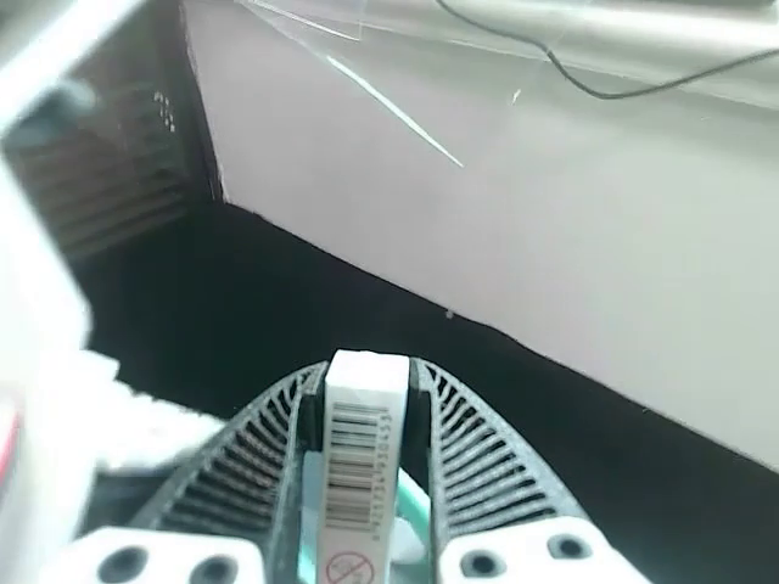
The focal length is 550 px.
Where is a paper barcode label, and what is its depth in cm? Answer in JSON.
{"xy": [366, 383], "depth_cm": 12.0}
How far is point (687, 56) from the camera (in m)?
0.255
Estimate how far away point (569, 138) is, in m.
0.349
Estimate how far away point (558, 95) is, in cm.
33.7
